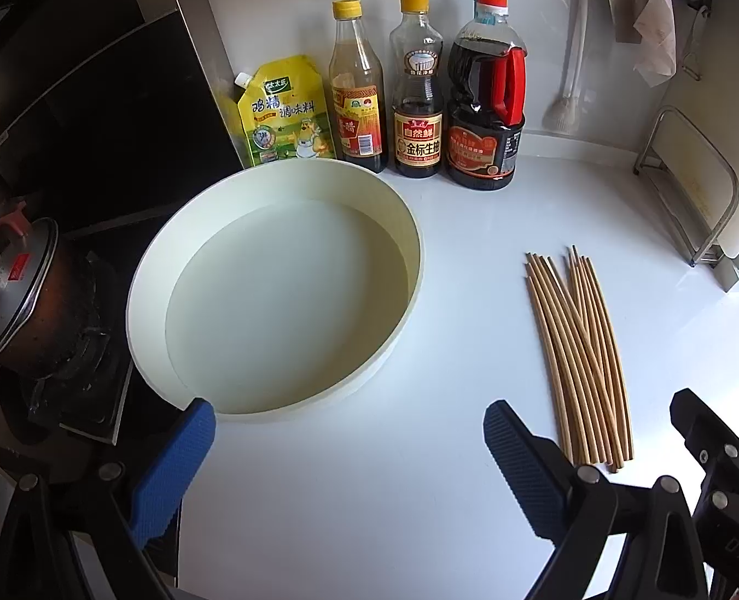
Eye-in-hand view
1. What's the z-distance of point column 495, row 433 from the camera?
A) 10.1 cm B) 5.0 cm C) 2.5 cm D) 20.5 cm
A)
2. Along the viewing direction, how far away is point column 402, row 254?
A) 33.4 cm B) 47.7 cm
A)
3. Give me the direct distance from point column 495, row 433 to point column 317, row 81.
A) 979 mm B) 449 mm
B)
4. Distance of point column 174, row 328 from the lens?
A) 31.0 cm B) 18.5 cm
A)
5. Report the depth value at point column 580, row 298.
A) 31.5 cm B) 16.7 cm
A)
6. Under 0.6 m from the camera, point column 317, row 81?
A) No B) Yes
B)
